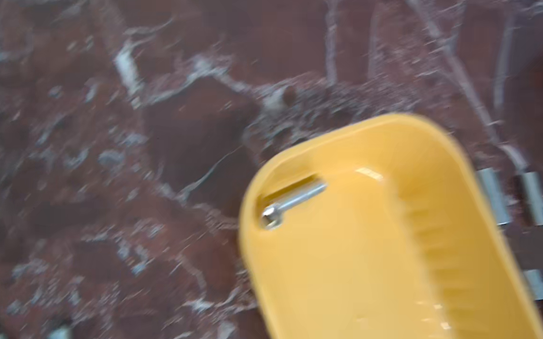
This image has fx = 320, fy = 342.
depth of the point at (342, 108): 0.299 meters from the camera.
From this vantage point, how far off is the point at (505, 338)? It's 0.235 meters away.
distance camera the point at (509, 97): Depth: 0.365 meters.
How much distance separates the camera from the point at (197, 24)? 0.277 meters or so.
